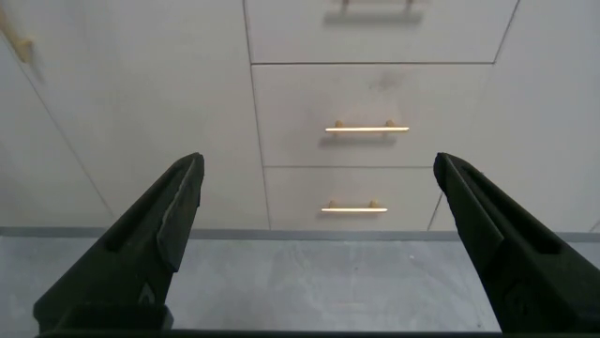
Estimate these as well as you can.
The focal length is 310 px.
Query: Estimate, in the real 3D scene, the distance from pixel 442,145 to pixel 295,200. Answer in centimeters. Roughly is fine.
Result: ~37 centimeters
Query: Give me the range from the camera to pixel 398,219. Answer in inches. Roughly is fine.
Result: I'd estimate 33 inches.
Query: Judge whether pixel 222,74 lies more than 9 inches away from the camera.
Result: yes
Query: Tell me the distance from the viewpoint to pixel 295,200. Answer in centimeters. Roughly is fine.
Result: About 78 centimeters.
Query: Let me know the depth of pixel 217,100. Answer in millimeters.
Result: About 583 millimeters from the camera.
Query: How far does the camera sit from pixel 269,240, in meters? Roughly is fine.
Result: 0.85 meters from the camera.
